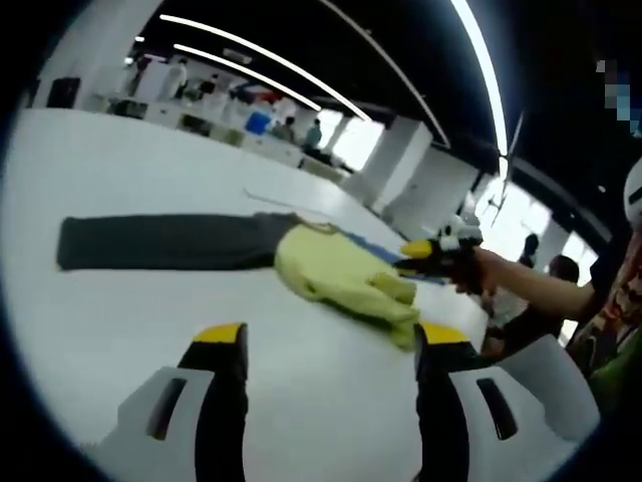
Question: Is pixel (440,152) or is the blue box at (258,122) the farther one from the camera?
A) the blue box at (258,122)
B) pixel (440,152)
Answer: B) pixel (440,152)

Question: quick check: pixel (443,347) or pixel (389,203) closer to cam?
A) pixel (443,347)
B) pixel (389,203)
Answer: A) pixel (443,347)

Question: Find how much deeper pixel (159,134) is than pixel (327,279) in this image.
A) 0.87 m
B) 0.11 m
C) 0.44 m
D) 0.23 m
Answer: D) 0.23 m

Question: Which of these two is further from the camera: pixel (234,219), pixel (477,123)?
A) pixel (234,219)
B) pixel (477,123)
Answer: B) pixel (477,123)

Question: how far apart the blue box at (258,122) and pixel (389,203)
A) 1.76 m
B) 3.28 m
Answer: B) 3.28 m

